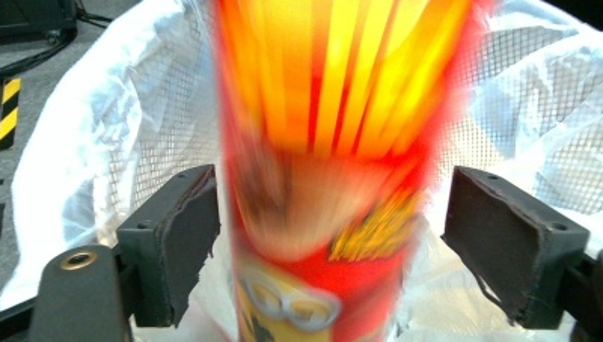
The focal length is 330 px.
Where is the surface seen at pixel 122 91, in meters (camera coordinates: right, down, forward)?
(-0.063, -0.028, 0.115)

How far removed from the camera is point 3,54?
128.9 centimetres

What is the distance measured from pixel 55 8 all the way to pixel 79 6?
0.799ft

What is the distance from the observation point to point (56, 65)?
128.9 centimetres

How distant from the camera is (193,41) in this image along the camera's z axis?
0.489 ft

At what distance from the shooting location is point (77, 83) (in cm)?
10.4

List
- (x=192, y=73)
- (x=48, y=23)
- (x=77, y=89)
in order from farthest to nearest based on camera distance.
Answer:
(x=48, y=23) → (x=192, y=73) → (x=77, y=89)

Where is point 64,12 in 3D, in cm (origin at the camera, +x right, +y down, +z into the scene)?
(-92.5, -61.8, 127.9)

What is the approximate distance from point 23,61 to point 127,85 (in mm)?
1589

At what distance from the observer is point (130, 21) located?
0.405 ft

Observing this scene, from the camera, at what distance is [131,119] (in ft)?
0.386

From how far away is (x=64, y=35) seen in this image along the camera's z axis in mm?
1344

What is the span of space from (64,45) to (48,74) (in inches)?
6.20

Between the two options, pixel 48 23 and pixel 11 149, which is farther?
pixel 48 23

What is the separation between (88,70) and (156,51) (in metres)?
0.029

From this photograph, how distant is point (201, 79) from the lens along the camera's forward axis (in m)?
0.162

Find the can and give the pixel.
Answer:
[326,163]
